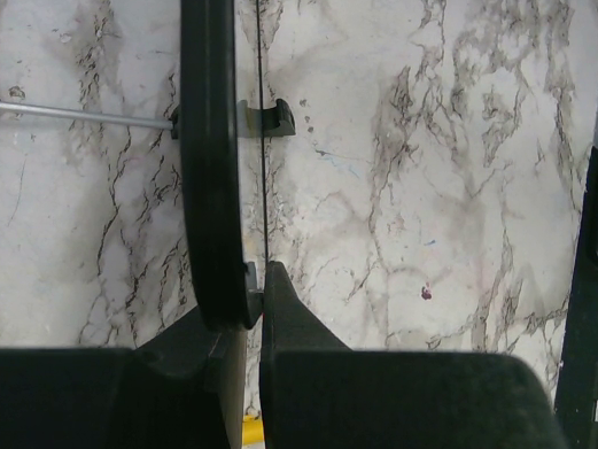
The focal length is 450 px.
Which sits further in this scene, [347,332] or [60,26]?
[347,332]

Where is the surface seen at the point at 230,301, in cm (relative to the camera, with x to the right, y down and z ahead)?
(-1.1, 1.2, 6.9)

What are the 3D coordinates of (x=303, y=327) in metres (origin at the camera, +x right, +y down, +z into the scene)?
(0.001, 0.021, 0.091)

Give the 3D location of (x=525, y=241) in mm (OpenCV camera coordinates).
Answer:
(180, 14, 366)

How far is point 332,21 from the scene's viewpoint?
1.046 feet

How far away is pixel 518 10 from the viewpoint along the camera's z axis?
0.415 metres

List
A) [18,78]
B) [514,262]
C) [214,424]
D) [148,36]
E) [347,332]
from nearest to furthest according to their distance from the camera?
[214,424] < [18,78] < [148,36] < [347,332] < [514,262]

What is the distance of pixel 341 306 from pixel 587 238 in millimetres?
255

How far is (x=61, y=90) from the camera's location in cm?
23.0

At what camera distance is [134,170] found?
24.1cm

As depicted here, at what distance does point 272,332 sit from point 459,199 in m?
0.287

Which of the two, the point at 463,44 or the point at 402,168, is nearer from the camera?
the point at 402,168

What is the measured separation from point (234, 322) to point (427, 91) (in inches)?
12.49

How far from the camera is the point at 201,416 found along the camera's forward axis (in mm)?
55

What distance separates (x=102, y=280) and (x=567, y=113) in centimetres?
41.9

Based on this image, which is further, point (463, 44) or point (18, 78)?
point (463, 44)

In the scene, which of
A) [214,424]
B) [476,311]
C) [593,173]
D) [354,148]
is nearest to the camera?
[214,424]

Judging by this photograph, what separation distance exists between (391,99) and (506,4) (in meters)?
0.180

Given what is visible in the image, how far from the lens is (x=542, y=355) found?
35.3cm

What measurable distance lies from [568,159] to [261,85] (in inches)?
11.57

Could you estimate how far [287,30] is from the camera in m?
0.301

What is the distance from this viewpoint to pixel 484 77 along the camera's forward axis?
1.243 feet

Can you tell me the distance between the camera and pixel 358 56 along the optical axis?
324mm
